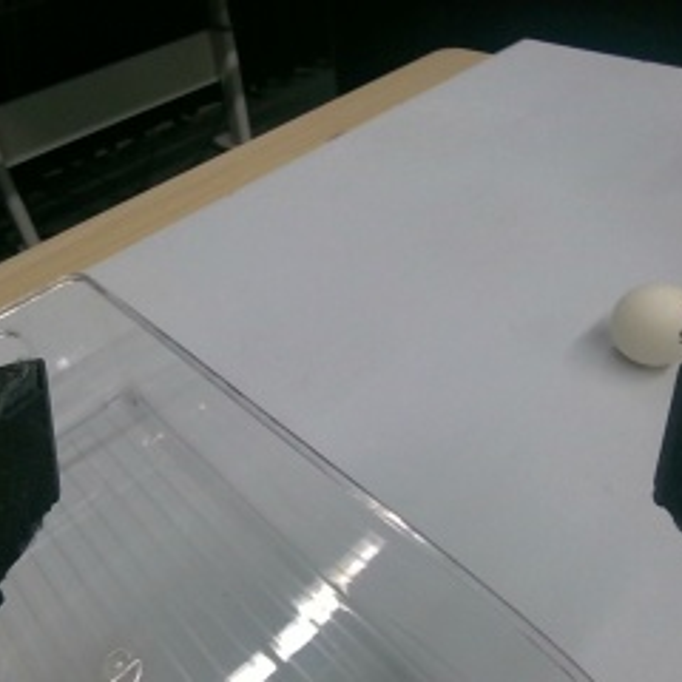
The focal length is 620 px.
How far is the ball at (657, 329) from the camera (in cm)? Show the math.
True span ≈ 4.0 cm
Endpoints: (657, 282), (657, 367)
Apparent span = 367 - 282 = 85 px
Distance from the camera = focal length × true span / apparent span = 620 × 4.0 / 85 = 29.2 cm
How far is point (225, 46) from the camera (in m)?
1.899
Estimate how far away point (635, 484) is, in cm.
26.2
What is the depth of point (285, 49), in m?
2.376
